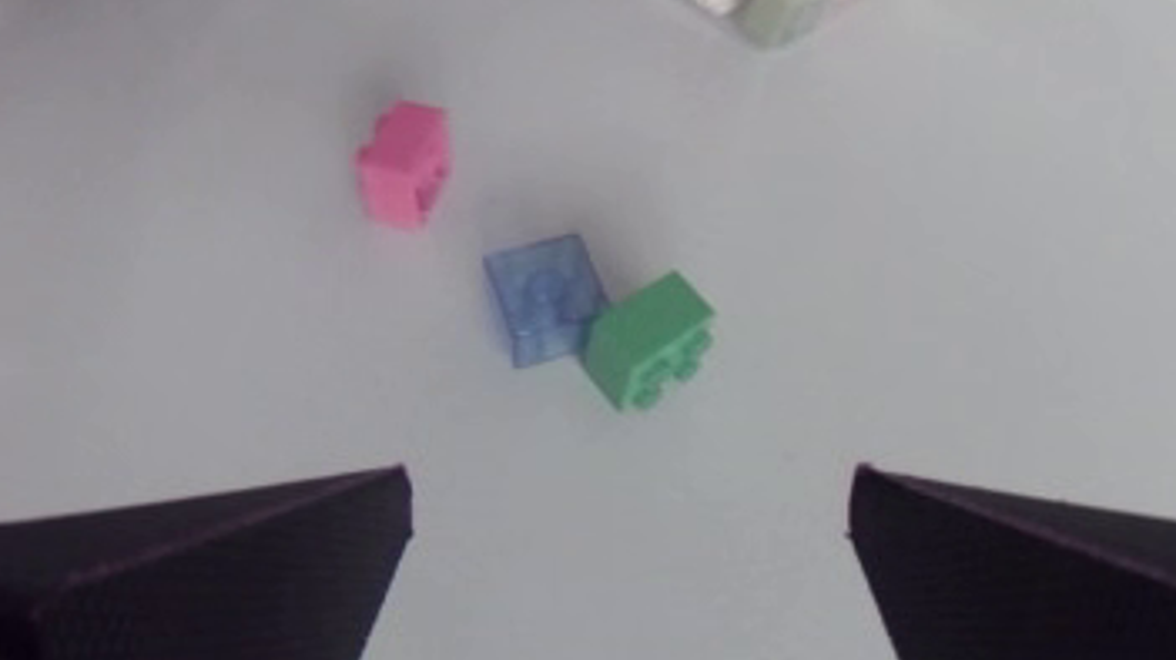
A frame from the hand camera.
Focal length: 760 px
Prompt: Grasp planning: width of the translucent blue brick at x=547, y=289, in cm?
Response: 3 centimeters

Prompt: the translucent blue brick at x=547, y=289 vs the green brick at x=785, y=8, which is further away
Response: The green brick

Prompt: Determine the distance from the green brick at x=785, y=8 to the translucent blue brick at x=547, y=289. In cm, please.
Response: 17 centimeters

